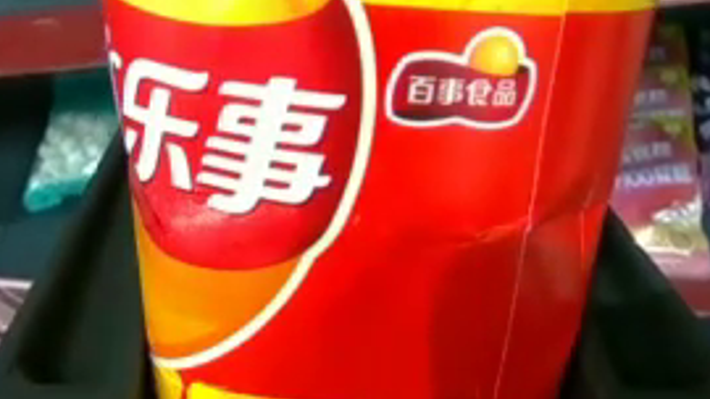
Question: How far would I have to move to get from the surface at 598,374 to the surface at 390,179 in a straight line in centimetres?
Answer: Approx. 3.0 cm.

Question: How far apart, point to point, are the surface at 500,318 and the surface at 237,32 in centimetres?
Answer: Approx. 3.2 cm.

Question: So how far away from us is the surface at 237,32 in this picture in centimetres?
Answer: Approx. 6.0 cm.

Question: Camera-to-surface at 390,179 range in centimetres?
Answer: Approx. 6.4 cm.

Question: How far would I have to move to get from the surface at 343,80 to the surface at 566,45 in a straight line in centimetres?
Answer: Approx. 1.6 cm.

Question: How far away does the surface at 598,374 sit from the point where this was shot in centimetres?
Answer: Approx. 8.0 cm.

